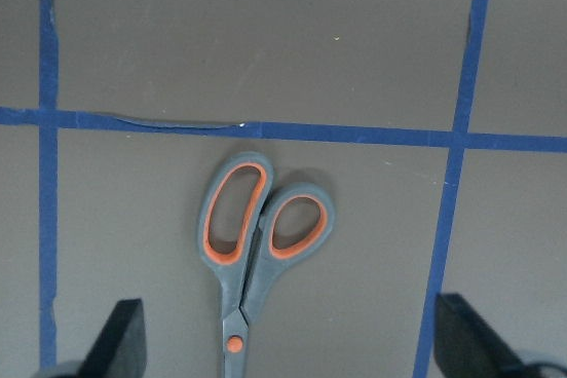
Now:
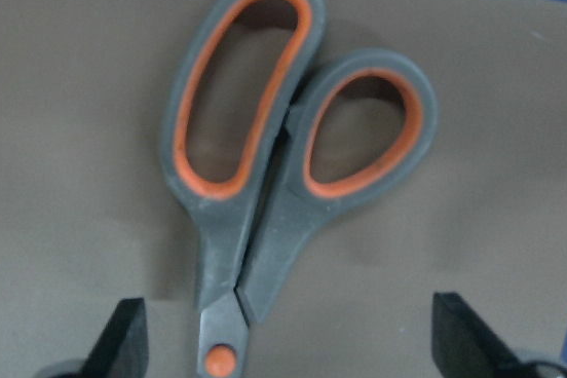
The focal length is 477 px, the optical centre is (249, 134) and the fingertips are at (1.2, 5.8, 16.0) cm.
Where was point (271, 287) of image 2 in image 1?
[258, 305]
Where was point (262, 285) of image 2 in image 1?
[253, 304]
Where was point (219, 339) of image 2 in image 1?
[233, 333]
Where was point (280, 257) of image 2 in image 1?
[261, 290]
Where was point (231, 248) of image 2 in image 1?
[235, 287]
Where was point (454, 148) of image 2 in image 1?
[347, 226]
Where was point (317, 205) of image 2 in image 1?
[277, 263]
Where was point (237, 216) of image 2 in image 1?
[237, 272]
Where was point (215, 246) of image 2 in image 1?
[227, 287]
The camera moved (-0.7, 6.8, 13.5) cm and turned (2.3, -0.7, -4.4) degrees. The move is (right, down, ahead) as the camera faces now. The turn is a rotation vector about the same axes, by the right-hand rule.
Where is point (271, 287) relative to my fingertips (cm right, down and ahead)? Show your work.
Match in image 1: (258, 305)
Lens distortion: small
Without the rotation = (258, 305) rotated by (-2.3, 0.7, 4.4) degrees = (250, 327)
Parallax in y = 327 - 287 = 40 px
Pixels from centre = 327 - 134 = 193 px
Depth = (focal length · move down - pixels from centre · move ahead) / parallax = (477 · 6.8 - 193 · 13.5) / 40 = (3243.6 - 2605.5) / 40 = 638.1 / 40 = 16.0 cm
Right of the camera = (x - centre x) · depth / focal length = (271 - 249) · 16.0 / 477 = 0.7 cm
Down from the camera = (y - centre y) · depth / focal length = (287 - 134) · 16.0 / 477 = 5.1 cm
Offset = (right, down, depth) - fingertips = (0.7, 5.1, 16.0) - (1.2, 5.8, 16.0) = (-0.5, -0.7, 0.0) cm
If I closed now, would that point be between the fingertips? yes
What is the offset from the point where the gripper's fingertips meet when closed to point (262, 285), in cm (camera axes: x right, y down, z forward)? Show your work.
Match in image 1: (253, 304)
Lens distortion: small
Without the rotation = (253, 304) rotated by (-2.3, 0.7, 4.4) degrees = (245, 326)
Parallax in y = 326 - 285 = 41 px
Pixels from centre = 326 - 134 = 192 px
Depth = (focal length · move down - pixels from centre · move ahead) / parallax = (477 · 6.8 - 192 · 13.5) / 41 = (3243.6 - 2592) / 41 = 651.6 / 41 = 15.9 cm
Right of the camera = (x - centre x) · depth / focal length = (262 - 249) · 15.9 / 477 = 0.4 cm
Down from the camera = (y - centre y) · depth / focal length = (285 - 134) · 15.9 / 477 = 5.0 cm
Offset = (right, down, depth) - fingertips = (0.4, 5.0, 15.9) - (1.2, 5.8, 16.0) = (-0.8, -0.8, -0.1) cm
If I closed now, would that point be between the fingertips? yes
